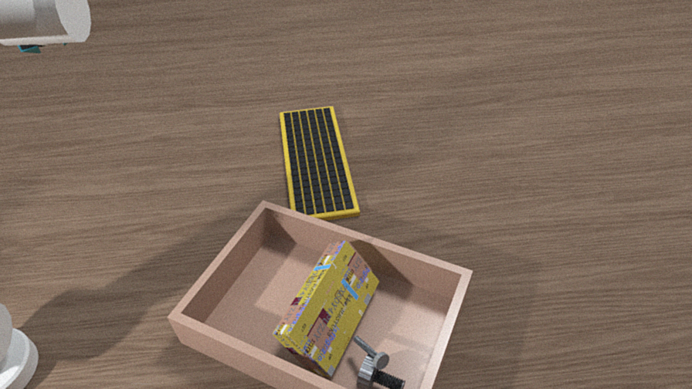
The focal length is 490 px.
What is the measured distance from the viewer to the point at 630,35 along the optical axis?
1.413m

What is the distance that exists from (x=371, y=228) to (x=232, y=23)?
963 mm

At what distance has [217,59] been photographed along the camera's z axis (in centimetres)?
138.0

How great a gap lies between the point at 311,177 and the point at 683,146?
0.809 m

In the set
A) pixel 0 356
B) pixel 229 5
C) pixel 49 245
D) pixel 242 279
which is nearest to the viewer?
pixel 0 356

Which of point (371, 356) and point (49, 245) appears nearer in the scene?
point (371, 356)

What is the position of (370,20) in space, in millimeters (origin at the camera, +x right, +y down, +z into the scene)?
(76, -547, 1528)

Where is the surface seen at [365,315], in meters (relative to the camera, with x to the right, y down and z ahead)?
(0.032, 0.194, 0.780)

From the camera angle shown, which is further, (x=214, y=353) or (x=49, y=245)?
(x=49, y=245)

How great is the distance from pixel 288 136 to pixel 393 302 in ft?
1.562

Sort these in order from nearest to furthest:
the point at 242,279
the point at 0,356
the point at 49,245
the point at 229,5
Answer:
the point at 0,356
the point at 242,279
the point at 49,245
the point at 229,5

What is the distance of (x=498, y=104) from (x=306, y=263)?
0.648 m

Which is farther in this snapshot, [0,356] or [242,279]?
[242,279]

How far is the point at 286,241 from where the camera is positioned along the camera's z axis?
89.4cm

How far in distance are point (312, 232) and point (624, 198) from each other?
2.014 feet

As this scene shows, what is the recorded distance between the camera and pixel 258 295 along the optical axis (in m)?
0.812

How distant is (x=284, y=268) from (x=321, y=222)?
107 millimetres

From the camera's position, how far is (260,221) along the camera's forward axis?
0.856 meters

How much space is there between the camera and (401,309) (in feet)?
2.575

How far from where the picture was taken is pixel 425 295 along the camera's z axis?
0.803 meters

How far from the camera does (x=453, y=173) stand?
3.333 feet

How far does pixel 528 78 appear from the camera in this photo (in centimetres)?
126.6

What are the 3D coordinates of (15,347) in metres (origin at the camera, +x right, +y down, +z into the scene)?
(-0.490, 0.227, 0.722)
